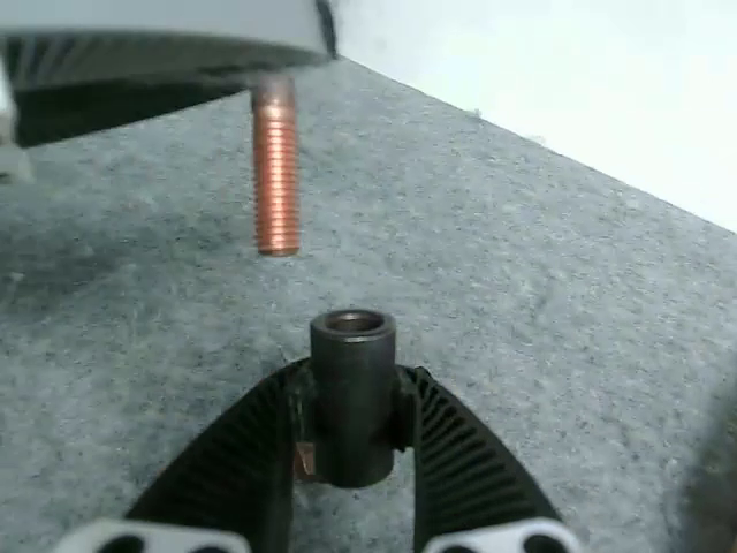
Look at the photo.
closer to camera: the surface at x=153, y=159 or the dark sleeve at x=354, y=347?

The dark sleeve at x=354, y=347

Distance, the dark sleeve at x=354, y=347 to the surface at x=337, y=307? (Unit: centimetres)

Approximately 17.5 cm

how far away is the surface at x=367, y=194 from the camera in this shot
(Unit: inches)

Approximately 14.0 in

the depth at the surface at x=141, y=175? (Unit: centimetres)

Approximately 33.0 cm

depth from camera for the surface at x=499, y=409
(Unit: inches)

Approximately 9.6 in

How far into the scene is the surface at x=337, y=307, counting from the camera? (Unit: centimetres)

Approximately 27.4 cm

